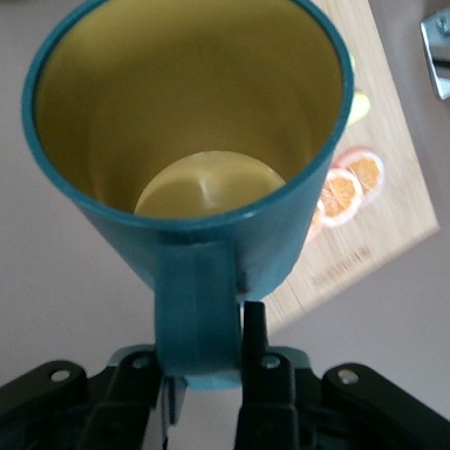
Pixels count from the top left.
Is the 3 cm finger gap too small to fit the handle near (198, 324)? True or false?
False
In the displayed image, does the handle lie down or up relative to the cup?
down
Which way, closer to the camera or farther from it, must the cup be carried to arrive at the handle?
closer
